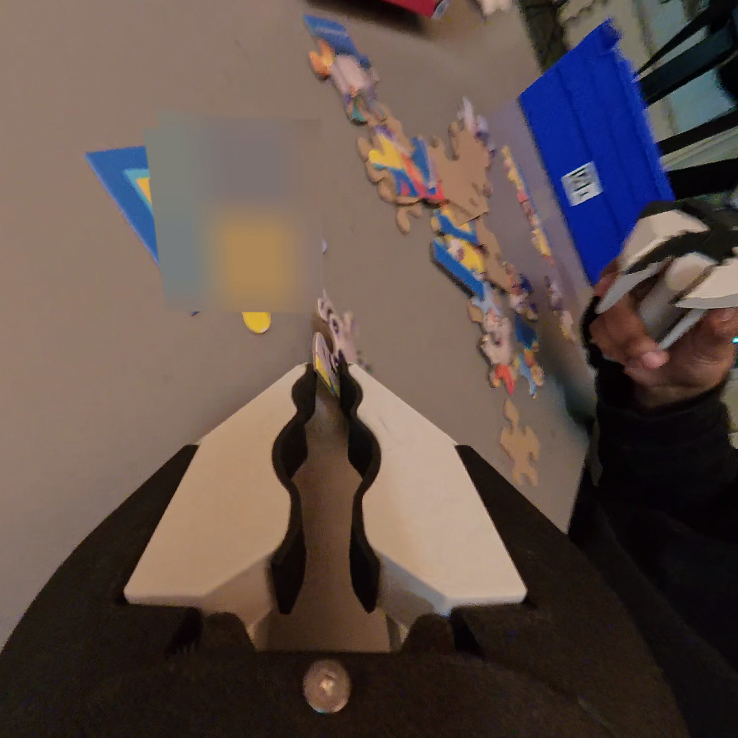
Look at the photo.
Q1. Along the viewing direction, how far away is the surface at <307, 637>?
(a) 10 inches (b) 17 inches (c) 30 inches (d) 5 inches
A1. d

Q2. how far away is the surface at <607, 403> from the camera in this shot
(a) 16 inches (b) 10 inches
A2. a

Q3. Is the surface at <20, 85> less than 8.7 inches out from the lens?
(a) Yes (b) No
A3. a

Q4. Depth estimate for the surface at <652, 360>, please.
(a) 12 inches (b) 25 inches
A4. a

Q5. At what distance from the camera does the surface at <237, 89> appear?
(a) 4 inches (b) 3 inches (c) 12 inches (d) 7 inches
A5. d

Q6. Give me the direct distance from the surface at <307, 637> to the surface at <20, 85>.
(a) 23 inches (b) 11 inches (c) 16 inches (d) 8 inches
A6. d

